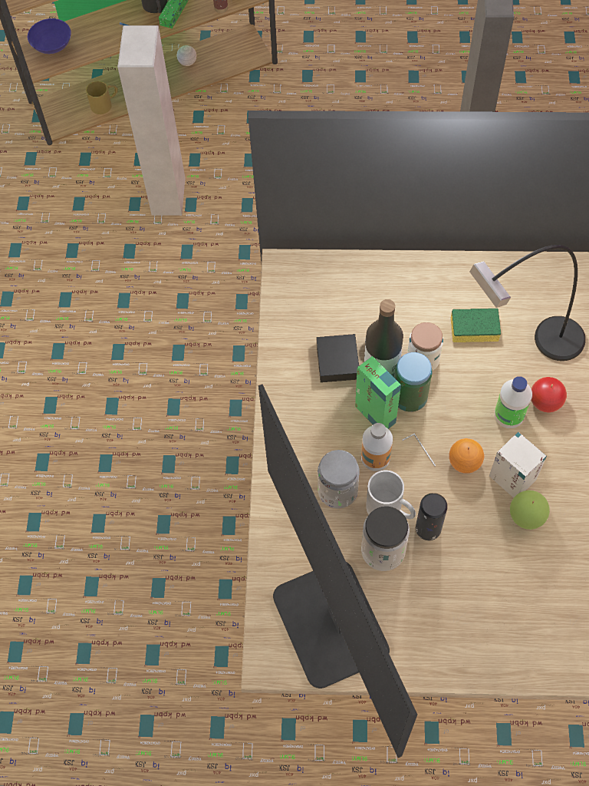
the box at column 517, row 465 depth from viewpoint: 2.21m
camera proximity the spot at column 426, row 326 vs the spot at column 363, row 702: the spot at column 426, row 326
the spot at column 547, row 498 observed depth: 2.30m
distance camera to the bottle at column 513, row 403: 2.29m
the spot at column 517, row 457 depth from viewpoint: 2.21m
